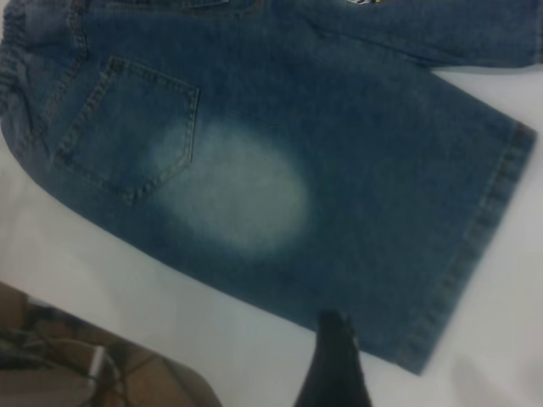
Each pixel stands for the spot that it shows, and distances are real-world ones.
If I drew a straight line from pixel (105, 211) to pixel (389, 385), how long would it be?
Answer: approx. 28.8 cm
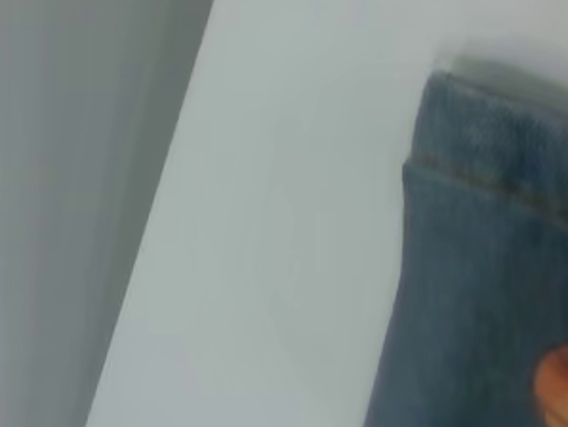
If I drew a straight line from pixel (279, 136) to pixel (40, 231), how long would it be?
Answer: approx. 16.6 cm
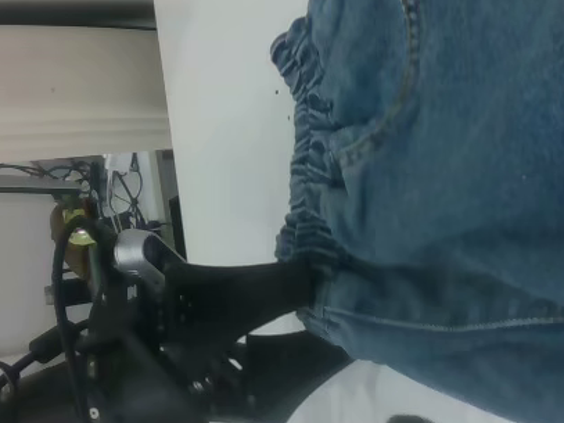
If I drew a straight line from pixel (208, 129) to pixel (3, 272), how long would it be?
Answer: approx. 235.3 cm
